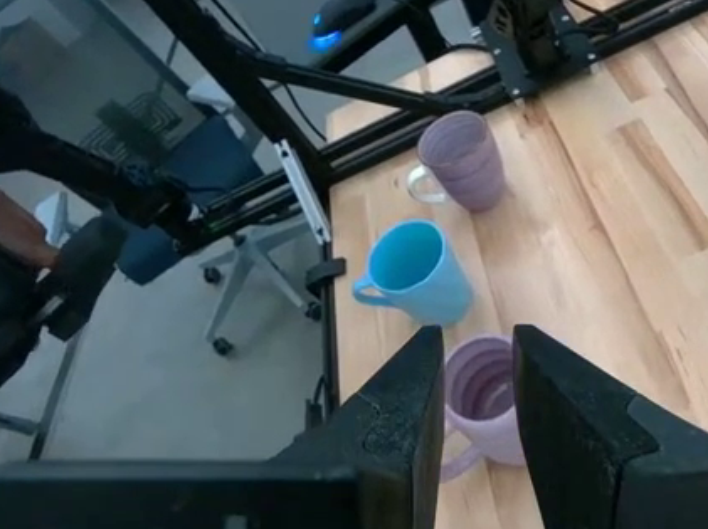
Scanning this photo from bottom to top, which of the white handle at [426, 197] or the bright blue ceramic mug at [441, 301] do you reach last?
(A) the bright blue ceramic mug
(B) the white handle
B

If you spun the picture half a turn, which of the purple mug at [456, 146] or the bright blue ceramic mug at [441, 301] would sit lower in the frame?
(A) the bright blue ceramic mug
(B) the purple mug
B

